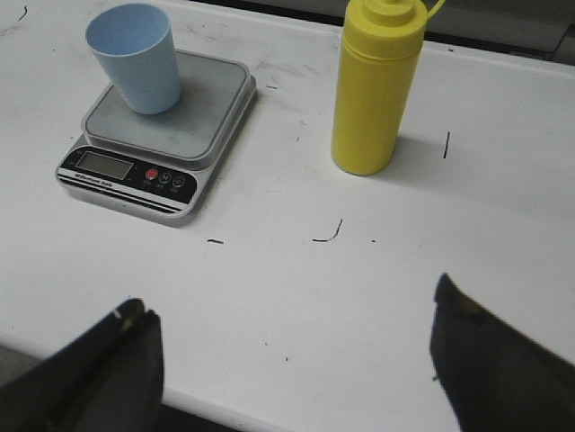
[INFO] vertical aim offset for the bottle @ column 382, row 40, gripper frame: up: 2.8 inches
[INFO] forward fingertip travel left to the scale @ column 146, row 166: 12.8 inches
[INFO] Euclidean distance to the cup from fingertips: 15.7 inches
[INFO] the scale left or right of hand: left
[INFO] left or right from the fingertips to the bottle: right
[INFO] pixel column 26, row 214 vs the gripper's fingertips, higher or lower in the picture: higher
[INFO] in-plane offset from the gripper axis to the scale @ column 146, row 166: left: 5.6 inches, down: 1.9 inches
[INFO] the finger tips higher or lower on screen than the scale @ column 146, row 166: lower
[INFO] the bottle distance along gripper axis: 9.5 inches
